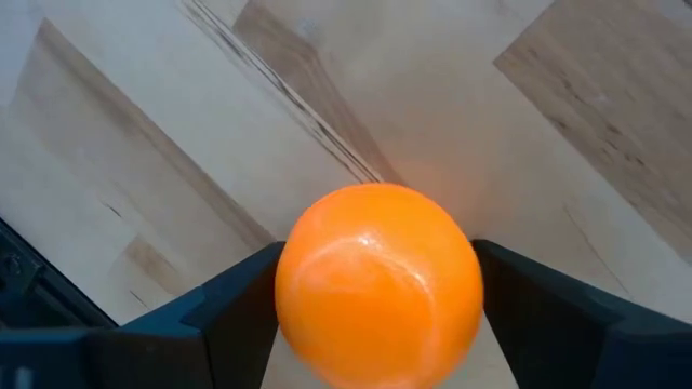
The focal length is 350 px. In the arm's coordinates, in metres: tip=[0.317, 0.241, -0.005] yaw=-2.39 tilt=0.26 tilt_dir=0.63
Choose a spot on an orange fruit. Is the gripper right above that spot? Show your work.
Orange fruit: pixel (381, 284)
Where the gripper would land: (383, 256)
Gap right in the picture ~ 0.005 m
Gap up in the picture ~ 0.011 m, ignoring height (the point only appears below the landing spot because of the viewpoint)
Picture right, in the arm's axes = (cos(yaw), sin(yaw)) = (cos(-2.39), sin(-2.39)) = (-0.731, -0.683)
Picture up, in the arm's axes = (-sin(yaw), cos(yaw)) = (0.683, -0.731)
Move = gap right * picture right + gap up * picture up = 0.005 * (-0.731, -0.683) + 0.011 * (0.683, -0.731) = (0.004, -0.011) m
Goal = tip + move = (0.317, 0.241) + (0.004, -0.011) = (0.321, 0.230) m
Distance to move = sqrt(0.004**2 + (-0.011)**2) = 0.012 m
Lined up (within 0.02 m)? 0.012 < 0.02, so yes
